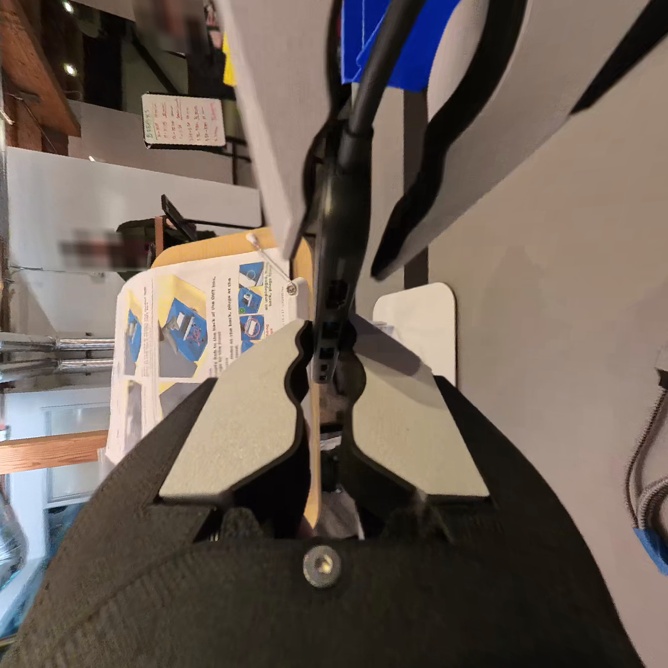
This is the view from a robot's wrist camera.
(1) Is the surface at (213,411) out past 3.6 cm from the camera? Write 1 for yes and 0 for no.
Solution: 1
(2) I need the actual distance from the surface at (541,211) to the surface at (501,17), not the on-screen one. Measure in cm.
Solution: 25
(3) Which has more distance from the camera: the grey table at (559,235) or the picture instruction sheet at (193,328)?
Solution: picture instruction sheet
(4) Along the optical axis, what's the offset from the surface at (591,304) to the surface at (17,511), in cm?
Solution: 263
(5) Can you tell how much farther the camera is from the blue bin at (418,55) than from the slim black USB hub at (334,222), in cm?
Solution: 28
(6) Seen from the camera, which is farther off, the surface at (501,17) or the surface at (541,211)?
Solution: surface at (541,211)
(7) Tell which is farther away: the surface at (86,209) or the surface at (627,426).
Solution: surface at (86,209)
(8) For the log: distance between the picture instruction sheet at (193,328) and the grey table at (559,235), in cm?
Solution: 37
